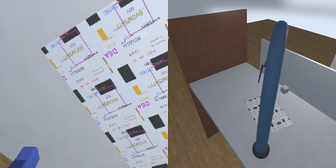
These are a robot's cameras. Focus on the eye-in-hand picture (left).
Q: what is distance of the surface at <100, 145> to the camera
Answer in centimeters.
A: Maybe 34.1 centimeters.
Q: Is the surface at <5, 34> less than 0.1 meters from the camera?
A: no
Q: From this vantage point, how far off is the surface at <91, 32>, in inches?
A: The surface at <91, 32> sits about 9.9 inches away.
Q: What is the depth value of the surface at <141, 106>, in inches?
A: Looks like 11.0 inches.
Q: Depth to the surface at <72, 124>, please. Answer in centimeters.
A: The camera is 33.8 centimeters from the surface at <72, 124>.
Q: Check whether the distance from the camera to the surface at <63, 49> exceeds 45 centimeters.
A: no
